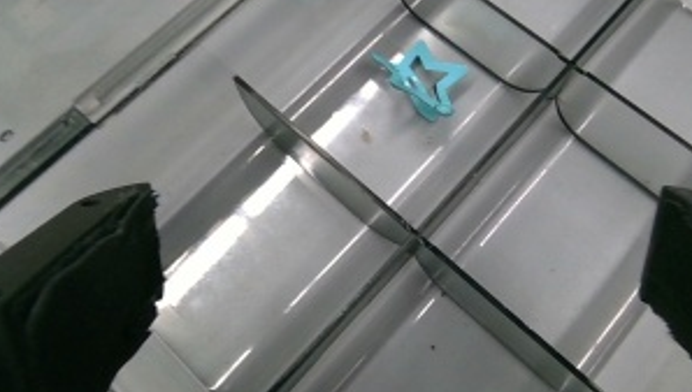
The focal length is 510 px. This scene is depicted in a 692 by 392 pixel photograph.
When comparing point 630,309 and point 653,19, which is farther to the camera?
point 653,19

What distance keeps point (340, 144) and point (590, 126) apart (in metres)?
0.071

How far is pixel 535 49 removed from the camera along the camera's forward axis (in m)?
0.129

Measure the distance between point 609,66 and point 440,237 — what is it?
0.076 m

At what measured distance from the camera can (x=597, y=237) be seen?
0.439 ft

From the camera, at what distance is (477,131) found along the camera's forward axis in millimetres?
144

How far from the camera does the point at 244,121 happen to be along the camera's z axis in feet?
0.489

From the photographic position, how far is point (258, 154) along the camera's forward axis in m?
0.146

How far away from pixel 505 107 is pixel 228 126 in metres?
0.081

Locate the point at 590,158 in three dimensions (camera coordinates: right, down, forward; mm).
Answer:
(70, -11, 141)

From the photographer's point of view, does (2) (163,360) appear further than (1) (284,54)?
No

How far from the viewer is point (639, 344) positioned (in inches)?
4.95

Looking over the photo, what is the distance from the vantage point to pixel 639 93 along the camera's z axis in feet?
0.481

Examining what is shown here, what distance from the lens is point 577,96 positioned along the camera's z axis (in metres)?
0.132

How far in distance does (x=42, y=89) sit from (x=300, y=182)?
86 millimetres

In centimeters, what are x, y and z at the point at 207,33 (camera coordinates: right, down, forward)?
(-4.3, -5.1, 16.0)

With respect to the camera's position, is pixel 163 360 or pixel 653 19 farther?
pixel 653 19

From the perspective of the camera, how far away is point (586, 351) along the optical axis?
125mm

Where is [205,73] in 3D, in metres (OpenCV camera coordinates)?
(-0.043, -0.037, 0.155)

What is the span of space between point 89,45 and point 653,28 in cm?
17.7

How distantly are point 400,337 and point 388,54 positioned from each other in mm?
83
